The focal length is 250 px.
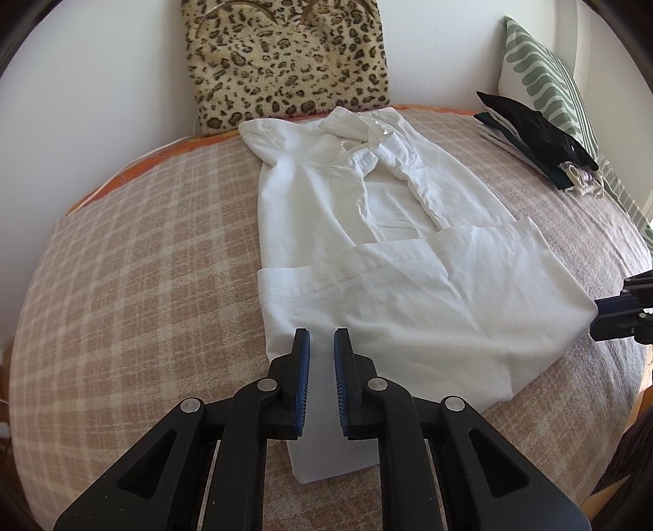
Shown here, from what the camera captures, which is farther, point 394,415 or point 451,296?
point 451,296

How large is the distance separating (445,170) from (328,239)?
0.174 m

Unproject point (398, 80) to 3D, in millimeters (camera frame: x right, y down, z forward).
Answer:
(186, -465, 465)

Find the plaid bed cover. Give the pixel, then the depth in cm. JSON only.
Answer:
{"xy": [143, 253], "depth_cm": 18.4}

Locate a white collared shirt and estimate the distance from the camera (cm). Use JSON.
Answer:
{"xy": [388, 253], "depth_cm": 14.2}

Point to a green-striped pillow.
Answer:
[543,82]

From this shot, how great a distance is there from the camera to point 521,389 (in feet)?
0.312

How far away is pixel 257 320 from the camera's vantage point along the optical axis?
0.466ft

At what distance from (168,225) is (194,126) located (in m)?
0.295

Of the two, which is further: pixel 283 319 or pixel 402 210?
pixel 402 210

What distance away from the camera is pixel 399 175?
0.702ft

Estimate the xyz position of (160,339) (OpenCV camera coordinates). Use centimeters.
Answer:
(-10.5, 4.5, 13.4)

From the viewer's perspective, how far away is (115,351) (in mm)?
127

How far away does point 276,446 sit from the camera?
0.098 m

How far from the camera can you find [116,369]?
0.388 feet

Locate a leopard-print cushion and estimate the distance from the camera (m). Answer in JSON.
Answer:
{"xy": [285, 61], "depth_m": 0.316}

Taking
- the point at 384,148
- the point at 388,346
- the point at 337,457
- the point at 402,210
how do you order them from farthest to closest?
the point at 384,148, the point at 402,210, the point at 388,346, the point at 337,457

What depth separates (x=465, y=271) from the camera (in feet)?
0.456

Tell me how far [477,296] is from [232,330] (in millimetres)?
147

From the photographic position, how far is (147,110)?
0.320 meters

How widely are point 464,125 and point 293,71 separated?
13.33 inches
